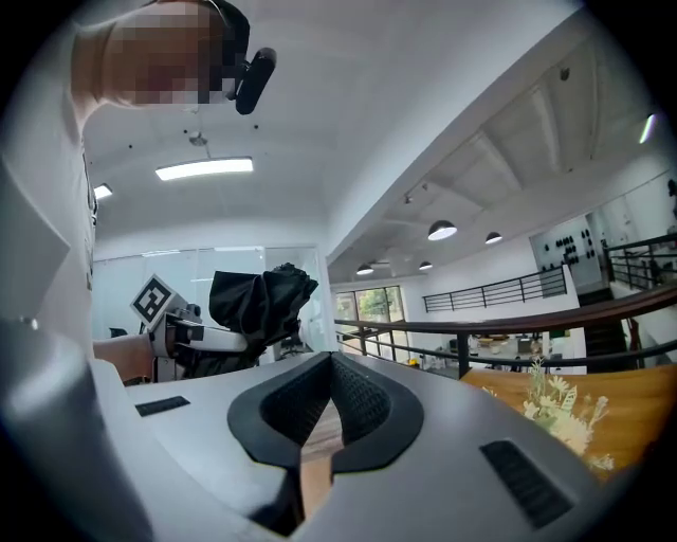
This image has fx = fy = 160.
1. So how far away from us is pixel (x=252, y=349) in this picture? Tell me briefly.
18 centimetres.
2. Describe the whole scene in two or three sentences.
A wide, fisheye view shows a bright white indoor space with glass partitions, ceiling lights and dark railings overlooking a lower area. A grey and black gripper fills the foreground, and a person with a blurred face stands at the upper left. Near the middle, another device with a square black-and-white marker is beside a bundle of black fabric-like material, and pale flowers sit by a wooden surface on the right.
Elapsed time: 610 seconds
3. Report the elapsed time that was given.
The elapsed time given is 610 seconds.
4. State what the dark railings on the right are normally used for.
They are normally used to keep people from falling over an edge.
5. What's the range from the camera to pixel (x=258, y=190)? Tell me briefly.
Maybe 260 centimetres.
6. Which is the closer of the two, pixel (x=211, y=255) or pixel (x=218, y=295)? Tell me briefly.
Pixel (x=218, y=295), by the look of it.
